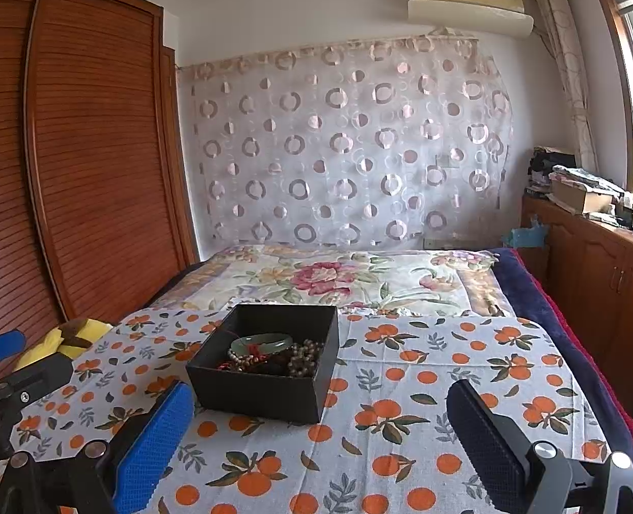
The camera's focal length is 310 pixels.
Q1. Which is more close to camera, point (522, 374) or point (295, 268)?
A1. point (522, 374)

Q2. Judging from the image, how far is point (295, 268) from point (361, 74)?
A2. 1.43 m

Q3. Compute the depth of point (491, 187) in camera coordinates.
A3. 1.89 m

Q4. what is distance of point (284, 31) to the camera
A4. 1.84 m

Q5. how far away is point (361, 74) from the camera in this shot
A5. 1.85 m

